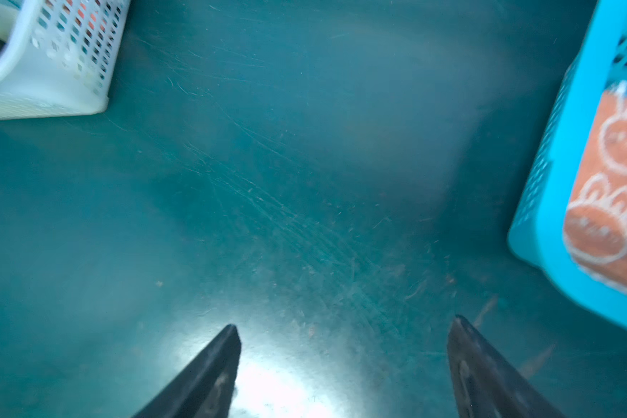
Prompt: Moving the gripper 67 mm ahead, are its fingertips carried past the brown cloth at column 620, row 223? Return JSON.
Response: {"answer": false}

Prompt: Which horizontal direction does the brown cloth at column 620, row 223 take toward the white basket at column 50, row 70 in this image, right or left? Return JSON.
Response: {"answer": "left"}

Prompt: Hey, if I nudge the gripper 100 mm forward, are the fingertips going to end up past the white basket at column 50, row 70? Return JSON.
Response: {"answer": false}

